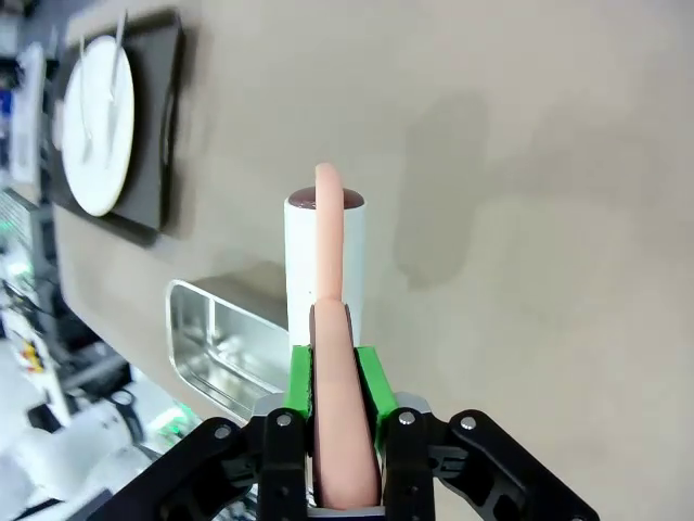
1. How far from the camera would you say the pan located at <218, 342> is, in centimetres?
44.5
2. How far from the camera would you say the surface at <357, 238> is, in centimetres?
18.6
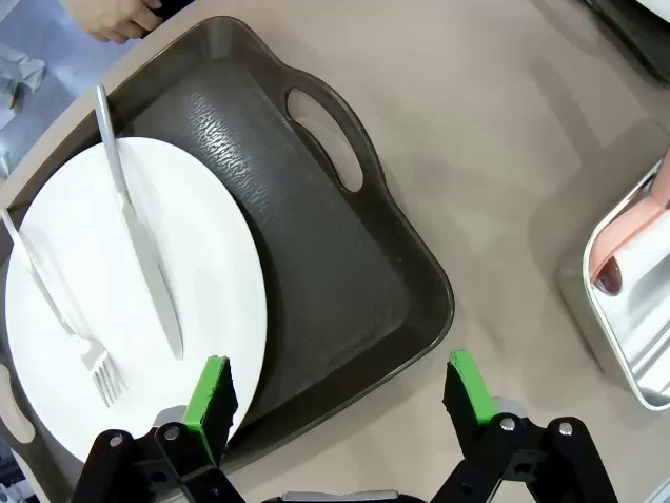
3. How far from the camera would you say the knife located at <136, 230> is, in centimetres?
24.6
4. How far from the camera would you say the plate located at <197, 273> is, in centimetres?
23.7
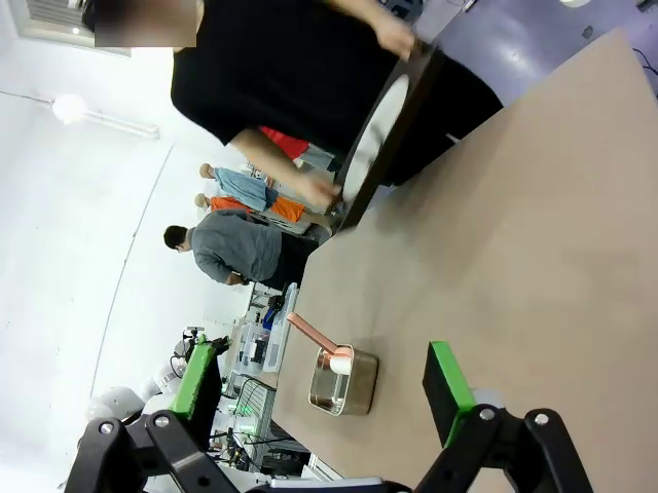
5. How far from the camera would you say the surface at <586, 189> is, in centimetres?
32.4
6. How far from the camera would you say the round lamp located at <70, 106> is, in centimetres?
318.6
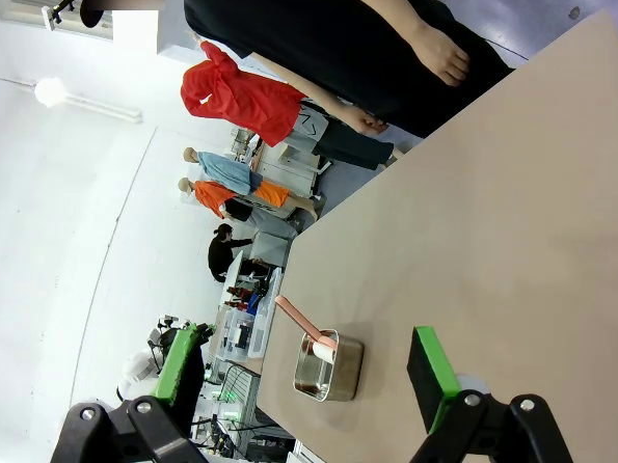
7. How far from the camera would you say the surface at <47, 144> is, in centimetres?
324.3
8. How far from the camera would you say the surface at <131, 136> is, in centimetres?
363.1
